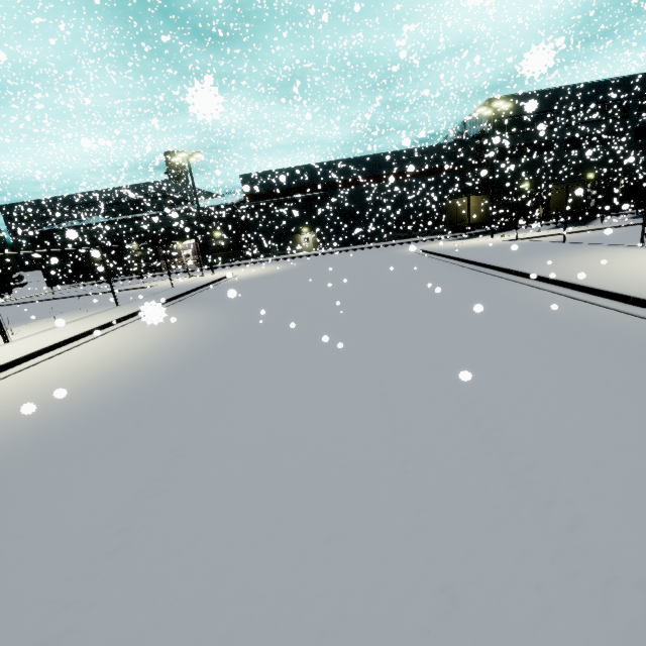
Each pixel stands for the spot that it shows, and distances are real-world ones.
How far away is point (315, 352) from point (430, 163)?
42336 millimetres

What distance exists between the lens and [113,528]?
10.1 feet

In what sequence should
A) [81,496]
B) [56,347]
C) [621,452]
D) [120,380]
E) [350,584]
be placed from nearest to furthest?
[350,584], [621,452], [81,496], [120,380], [56,347]

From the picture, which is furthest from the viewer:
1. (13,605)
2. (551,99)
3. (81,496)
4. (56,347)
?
(551,99)

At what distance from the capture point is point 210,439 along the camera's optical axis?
14.1 ft

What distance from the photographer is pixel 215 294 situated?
706 inches

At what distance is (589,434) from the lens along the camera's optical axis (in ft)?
11.4

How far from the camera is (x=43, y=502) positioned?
3584 millimetres

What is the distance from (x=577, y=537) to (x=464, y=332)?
16.1ft

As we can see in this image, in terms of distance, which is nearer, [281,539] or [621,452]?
[281,539]

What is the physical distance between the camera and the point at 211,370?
6746 millimetres

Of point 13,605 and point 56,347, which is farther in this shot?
point 56,347

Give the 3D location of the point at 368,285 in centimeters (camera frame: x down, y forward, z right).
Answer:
(-167, 1428, 203)

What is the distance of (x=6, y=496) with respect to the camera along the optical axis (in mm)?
3758

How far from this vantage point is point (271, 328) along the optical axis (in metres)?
9.40

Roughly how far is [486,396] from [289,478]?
2875 mm

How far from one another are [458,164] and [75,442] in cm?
4717

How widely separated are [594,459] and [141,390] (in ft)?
22.6

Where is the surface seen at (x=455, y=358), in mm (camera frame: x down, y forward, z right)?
(637, 5746, 2361)

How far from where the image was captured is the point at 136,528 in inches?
120

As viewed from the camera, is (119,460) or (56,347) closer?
(119,460)

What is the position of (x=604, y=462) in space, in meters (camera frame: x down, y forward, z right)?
(1.33, 3.08, 2.68)

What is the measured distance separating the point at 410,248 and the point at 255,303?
9.22 m
